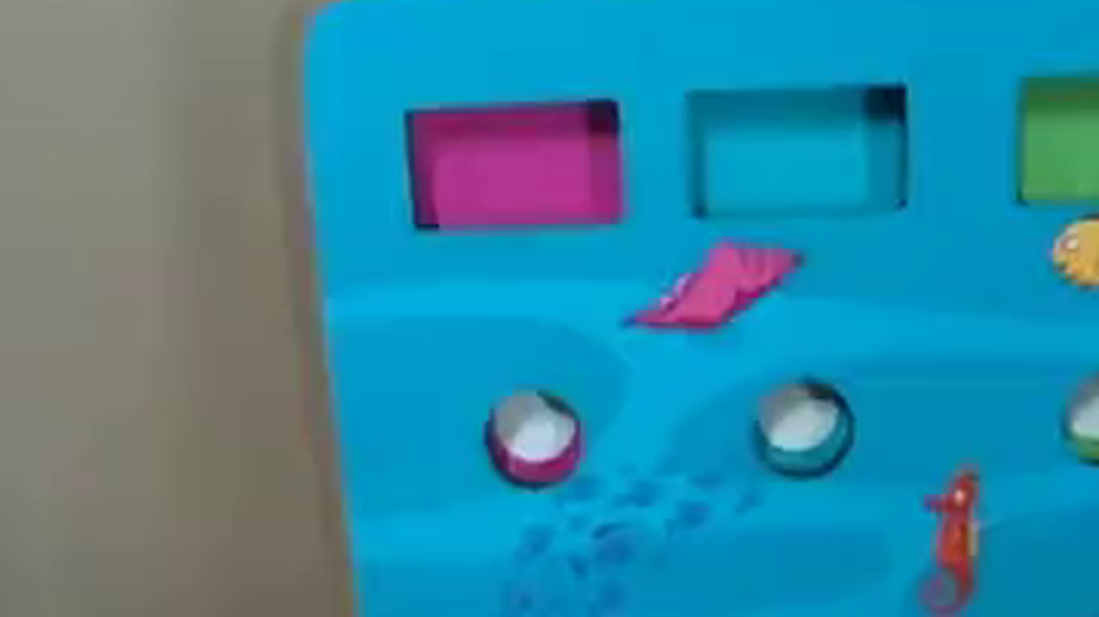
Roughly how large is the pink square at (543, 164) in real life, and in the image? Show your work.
Actual span ≈ 2.5 cm
Endpoints: (411, 172), (619, 161)
Span in the image = sqrt((619 - 411)^2 + (172 - 161)^2) = 208 px
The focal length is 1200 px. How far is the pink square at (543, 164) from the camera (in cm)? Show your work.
Depth = focal length * actual span / span in the image = 1200 * 2.5 / 208 = 14.4 cm
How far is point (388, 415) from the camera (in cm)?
14.9
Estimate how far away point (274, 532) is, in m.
0.159
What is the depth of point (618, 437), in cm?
14.9
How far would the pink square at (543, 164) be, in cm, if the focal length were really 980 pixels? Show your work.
Depth = focal length * actual span / span in the image = 980 * 2.5 / 208 = 11.8 cm
